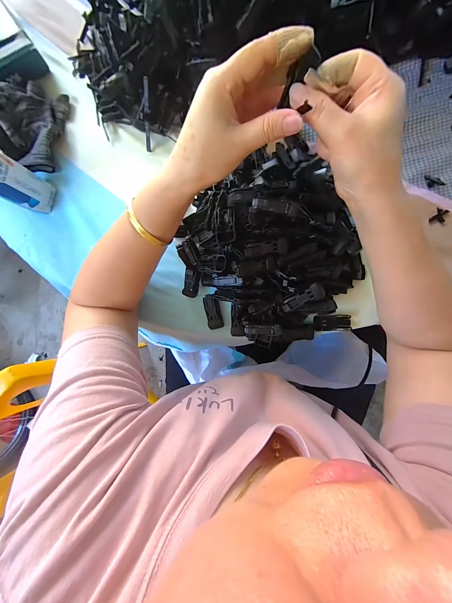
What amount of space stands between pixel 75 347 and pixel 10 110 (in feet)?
1.250

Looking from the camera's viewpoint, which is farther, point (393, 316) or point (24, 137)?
point (24, 137)

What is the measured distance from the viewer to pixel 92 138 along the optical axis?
1.254 ft

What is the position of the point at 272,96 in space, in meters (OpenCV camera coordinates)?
(0.040, -0.173, 0.204)

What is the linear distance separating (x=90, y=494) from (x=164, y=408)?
0.087 metres

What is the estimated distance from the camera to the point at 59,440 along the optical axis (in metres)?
0.178

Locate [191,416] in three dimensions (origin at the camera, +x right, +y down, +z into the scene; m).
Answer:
(-0.033, 0.111, 0.232)

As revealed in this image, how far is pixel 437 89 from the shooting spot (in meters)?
0.334

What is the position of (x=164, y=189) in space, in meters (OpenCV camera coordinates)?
(-0.054, -0.099, 0.215)

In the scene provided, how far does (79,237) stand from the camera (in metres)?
0.374

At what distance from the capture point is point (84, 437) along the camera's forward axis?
181 mm

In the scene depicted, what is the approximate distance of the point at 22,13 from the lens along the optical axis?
0.431m

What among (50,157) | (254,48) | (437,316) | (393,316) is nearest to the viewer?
(254,48)

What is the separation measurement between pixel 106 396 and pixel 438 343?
1.109 feet

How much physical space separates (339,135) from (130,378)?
27.8cm

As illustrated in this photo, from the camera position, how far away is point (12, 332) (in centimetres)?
142.3

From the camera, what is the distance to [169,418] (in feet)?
0.723

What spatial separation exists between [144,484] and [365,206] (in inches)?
10.96

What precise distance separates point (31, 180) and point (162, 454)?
40.1 cm

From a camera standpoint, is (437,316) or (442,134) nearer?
(437,316)

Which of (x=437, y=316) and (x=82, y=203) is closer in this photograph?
(x=437, y=316)

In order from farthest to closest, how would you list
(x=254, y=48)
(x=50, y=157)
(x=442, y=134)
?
(x=50, y=157)
(x=442, y=134)
(x=254, y=48)

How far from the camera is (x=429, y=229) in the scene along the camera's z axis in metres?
0.317
